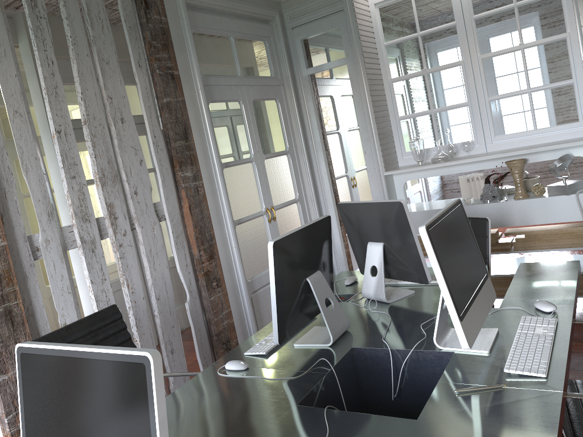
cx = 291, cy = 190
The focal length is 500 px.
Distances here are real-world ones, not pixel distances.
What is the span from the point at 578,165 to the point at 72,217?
6455 millimetres

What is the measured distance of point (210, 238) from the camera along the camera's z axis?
3221 mm

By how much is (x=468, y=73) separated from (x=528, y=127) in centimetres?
62

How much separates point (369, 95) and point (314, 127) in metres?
0.57

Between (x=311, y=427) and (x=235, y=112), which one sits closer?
(x=311, y=427)

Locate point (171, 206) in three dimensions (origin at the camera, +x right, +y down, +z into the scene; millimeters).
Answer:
(-722, 96, 3035)

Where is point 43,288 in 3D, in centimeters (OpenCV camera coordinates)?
(-233, 92, 474)

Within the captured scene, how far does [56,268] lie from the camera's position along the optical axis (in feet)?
7.79

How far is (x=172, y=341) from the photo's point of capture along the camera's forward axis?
2908 millimetres

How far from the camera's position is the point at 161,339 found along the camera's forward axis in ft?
9.35

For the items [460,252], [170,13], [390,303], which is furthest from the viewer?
[170,13]

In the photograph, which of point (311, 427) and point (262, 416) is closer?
point (311, 427)

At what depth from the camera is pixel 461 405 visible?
143 cm

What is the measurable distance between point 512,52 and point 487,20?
0.31 m

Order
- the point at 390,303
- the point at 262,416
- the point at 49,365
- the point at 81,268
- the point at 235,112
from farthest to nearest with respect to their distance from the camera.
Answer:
the point at 81,268 > the point at 235,112 > the point at 390,303 > the point at 262,416 > the point at 49,365

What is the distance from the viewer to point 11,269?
216 centimetres

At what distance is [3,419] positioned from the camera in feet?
6.82

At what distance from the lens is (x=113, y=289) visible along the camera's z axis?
14.4ft

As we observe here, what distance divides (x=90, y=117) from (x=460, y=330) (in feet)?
6.79

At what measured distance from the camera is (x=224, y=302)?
10.7 ft

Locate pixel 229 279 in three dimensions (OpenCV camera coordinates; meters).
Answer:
(-0.41, 0.59, 3.32)

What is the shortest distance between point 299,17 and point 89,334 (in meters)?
3.11

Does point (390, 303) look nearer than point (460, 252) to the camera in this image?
No
